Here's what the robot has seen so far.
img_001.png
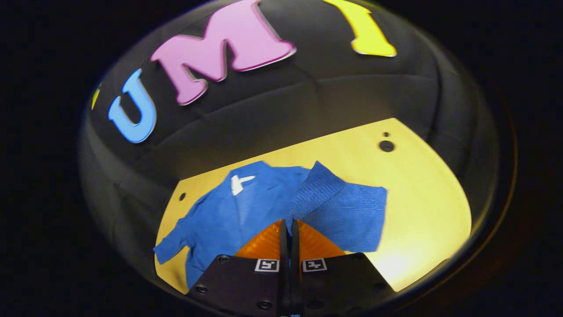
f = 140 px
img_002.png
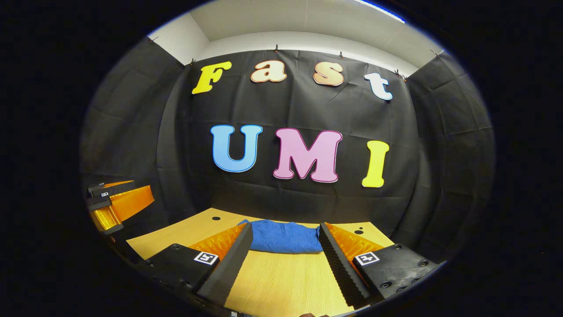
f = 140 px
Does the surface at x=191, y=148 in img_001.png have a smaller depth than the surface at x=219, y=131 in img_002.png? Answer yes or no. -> Yes.
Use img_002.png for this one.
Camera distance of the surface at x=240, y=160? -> Around 76.9cm.
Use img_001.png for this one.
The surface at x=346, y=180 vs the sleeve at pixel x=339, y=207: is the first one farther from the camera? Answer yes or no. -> Yes.
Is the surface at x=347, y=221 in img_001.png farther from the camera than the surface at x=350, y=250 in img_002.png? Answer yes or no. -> Yes.
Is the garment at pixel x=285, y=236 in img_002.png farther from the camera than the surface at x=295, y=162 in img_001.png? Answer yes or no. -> Yes.
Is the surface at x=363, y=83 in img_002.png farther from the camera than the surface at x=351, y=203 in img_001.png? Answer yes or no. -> Yes.
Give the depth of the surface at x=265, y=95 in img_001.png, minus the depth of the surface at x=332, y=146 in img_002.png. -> -37.7cm.
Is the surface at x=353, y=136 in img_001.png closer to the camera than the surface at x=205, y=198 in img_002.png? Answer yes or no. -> Yes.
